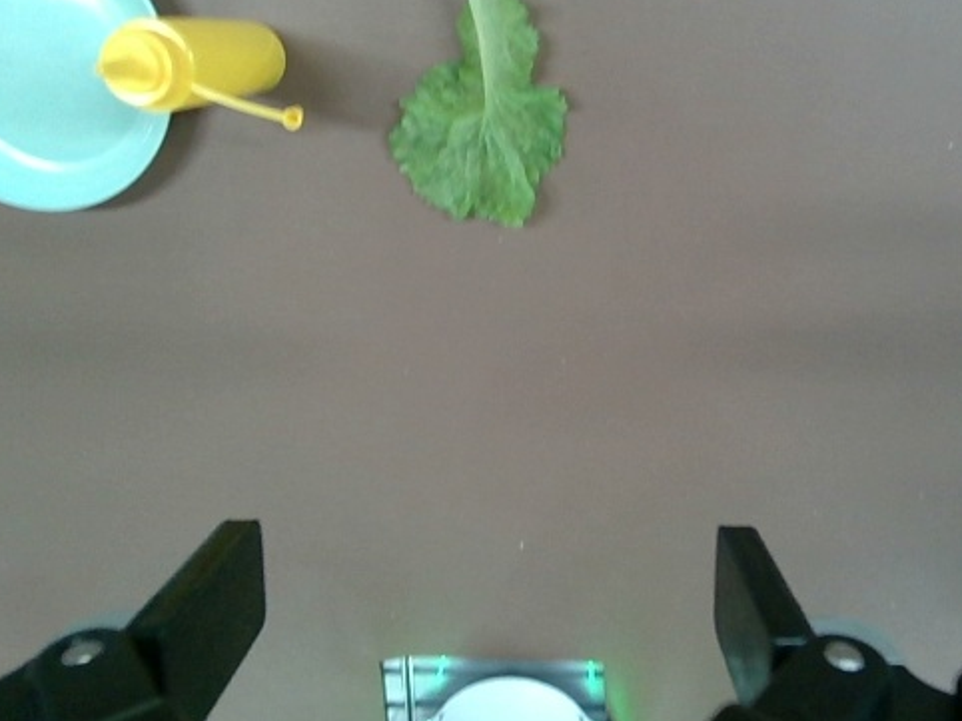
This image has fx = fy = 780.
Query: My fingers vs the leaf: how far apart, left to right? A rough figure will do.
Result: Left by 3cm.
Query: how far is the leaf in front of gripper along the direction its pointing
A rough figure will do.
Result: 38cm.
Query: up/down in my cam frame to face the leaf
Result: Up.
